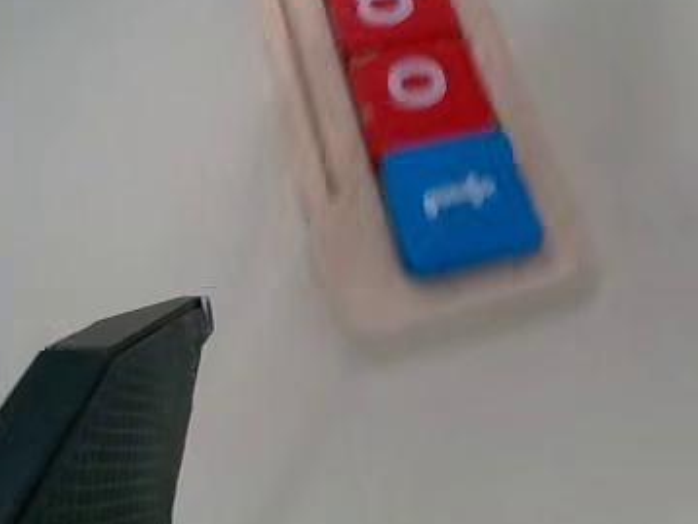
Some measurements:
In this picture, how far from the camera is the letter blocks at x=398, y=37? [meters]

About 0.203 m

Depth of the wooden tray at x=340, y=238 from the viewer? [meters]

About 0.189 m

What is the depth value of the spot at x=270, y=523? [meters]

About 0.170 m

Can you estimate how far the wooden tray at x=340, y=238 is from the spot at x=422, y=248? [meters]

About 0.023 m

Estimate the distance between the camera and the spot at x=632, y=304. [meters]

About 0.176 m

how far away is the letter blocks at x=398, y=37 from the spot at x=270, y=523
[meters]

About 0.124 m

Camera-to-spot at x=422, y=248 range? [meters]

About 0.176 m

